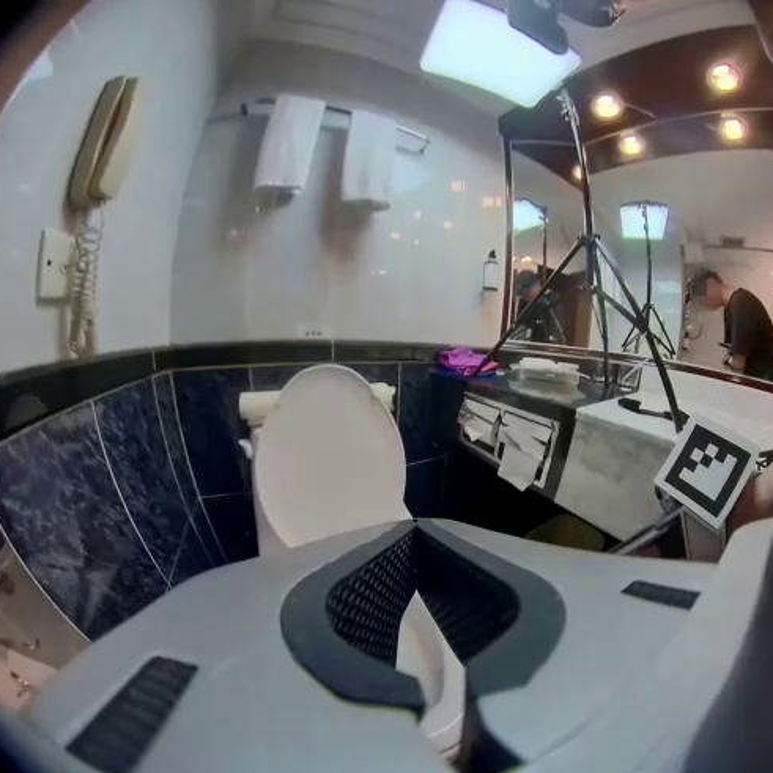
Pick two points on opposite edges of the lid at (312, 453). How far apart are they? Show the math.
Actual size ≈ 33.7 cm
Endpoints: (254, 468), (396, 433)
Size in the image = √((396 - 254)² + (468 - 433)²) = 146 px
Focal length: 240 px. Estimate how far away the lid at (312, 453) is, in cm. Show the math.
Depth = focal length × actual size / size in the image = 240 × 33.7 / 146 = 55.4 cm
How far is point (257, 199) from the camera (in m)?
0.465
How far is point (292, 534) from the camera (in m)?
0.469
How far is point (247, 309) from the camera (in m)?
0.543
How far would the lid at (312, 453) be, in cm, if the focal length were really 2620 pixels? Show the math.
Depth = focal length × actual size / size in the image = 2620 × 33.7 / 146 = 604.8 cm
